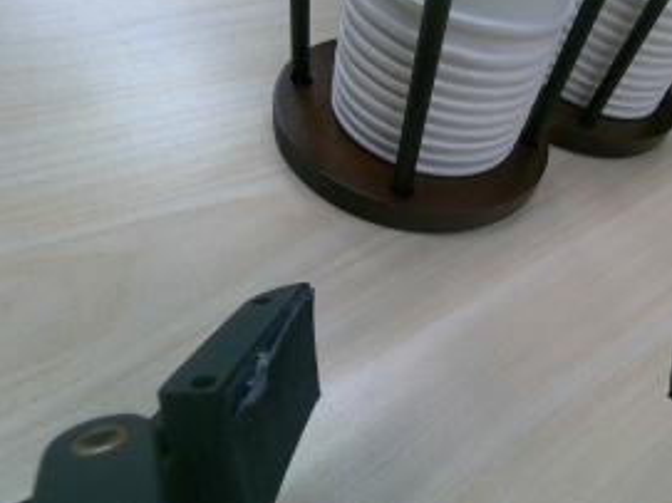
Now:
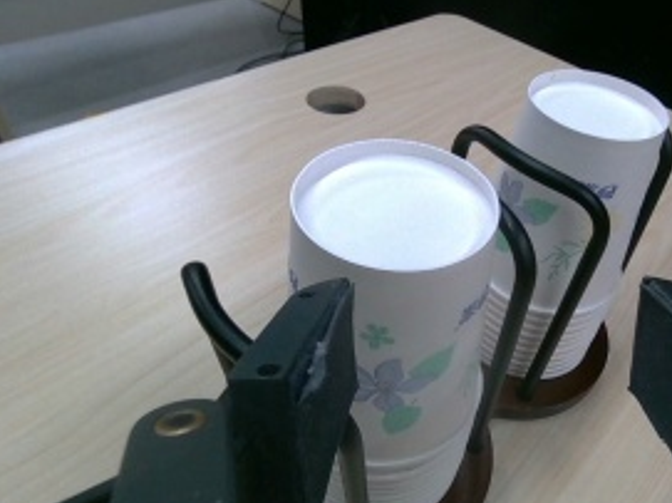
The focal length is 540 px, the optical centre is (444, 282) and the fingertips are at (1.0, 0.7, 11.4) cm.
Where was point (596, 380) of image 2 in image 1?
[664, 136]
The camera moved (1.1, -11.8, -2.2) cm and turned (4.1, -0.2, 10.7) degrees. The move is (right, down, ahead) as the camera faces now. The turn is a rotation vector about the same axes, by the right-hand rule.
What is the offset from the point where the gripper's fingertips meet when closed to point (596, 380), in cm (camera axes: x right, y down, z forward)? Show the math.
Match in image 1: (664, 136)
Lens distortion: small
Without the rotation = (664, 136) rotated by (-4.1, 0.2, -10.7) degrees = (635, 139)
Disparity in y = 139 − 380 = -241 px
Pixels from centre = 139 − 282 = -143 px
Depth = (focal length × move down − pixels from centre × move ahead) ÷ disparity = (540 × (-11.8) − (-143) × (-2.2)) ÷ (-241) = (-6372 − 314.6) ÷ (-241) = -6686.6 ÷ (-241) = 27.7 cm
Right of the camera = (x − centre x) × depth ÷ focal length = (596 − 444) × 27.7 ÷ 540 = 7.8 cm
Down from the camera = (y − centre y) × depth ÷ focal length = (380 − 282) × 27.7 ÷ 540 = 5.0 cm
From the fingertips = (right, down, depth) − fingertips = (7.8, 5.0, 27.7) − (1.0, 0.7, 11.4) = (6.8, 4.3, 16.3) cm
If I closed now, would that point be between the fingertips? no
